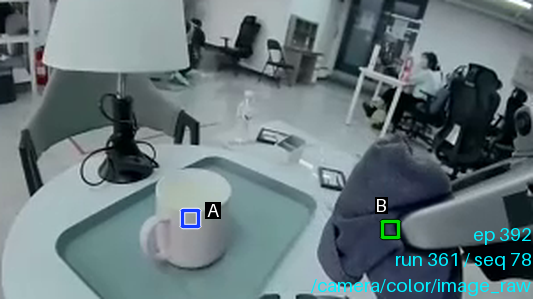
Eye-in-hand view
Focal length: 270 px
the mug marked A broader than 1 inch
Yes.
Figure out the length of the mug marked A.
Roughly 4.6 inches.
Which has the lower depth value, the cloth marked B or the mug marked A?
The cloth.
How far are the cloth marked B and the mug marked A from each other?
Roughly 7.6 inches.
